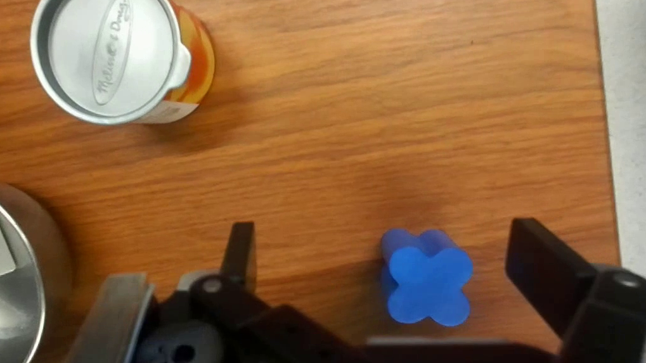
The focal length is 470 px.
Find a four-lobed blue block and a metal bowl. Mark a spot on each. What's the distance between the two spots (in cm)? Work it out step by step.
Four-lobed blue block: at (429, 285), depth: about 21.2 cm
Metal bowl: at (51, 262), depth: about 22.9 cm
Difference in the image plane: about 18.2 cm
Depth difference = 22.9 - 21.2 = 1.7 cm
Total distance = sqrt(difference in the image plane^2 + depth difference^2) = sqrt(18.2^2 + 1.7^2) = 18.3 cm
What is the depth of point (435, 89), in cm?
23.9
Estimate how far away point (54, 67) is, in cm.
20.4
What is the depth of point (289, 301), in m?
0.26
